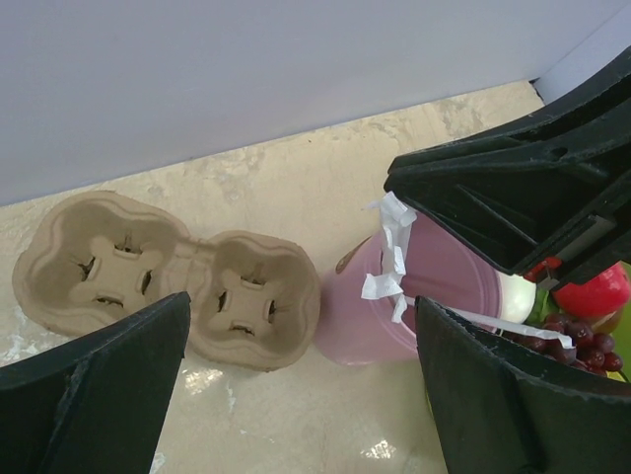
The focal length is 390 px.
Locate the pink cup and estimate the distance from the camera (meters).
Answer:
[355, 321], 0.295 meters

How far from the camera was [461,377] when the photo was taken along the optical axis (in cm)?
9.9

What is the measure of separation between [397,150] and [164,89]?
1.017 feet

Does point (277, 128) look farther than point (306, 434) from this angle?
Yes

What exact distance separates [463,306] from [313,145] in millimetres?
260

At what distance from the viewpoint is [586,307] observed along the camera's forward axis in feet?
1.347

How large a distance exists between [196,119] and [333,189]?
17.2cm

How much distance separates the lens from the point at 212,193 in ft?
1.309

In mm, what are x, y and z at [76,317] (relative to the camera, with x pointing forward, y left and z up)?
(256, 165, -52)

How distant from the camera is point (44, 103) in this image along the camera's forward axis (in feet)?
0.852

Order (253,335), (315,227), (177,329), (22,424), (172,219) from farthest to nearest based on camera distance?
(315,227), (253,335), (172,219), (177,329), (22,424)

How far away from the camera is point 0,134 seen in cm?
26.6

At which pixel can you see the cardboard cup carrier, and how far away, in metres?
(168, 276), 0.287 metres

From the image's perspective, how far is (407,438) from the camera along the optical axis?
38.3 centimetres

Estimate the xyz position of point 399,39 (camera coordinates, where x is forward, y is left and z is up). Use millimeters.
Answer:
(392, -80, 206)

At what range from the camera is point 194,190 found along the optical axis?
1.292 feet

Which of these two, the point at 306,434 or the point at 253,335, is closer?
the point at 253,335

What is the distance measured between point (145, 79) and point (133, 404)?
256 millimetres

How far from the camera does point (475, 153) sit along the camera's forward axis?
186mm
